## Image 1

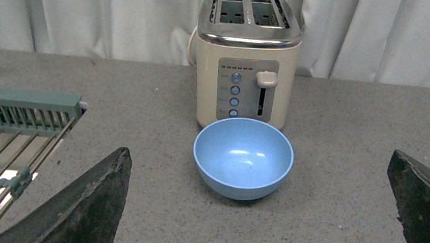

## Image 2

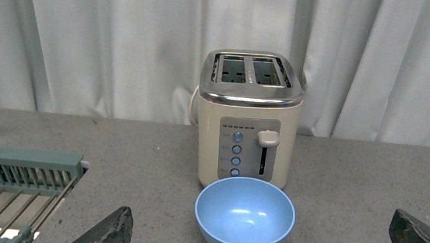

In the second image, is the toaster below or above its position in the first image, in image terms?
below
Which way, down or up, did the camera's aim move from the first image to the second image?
up
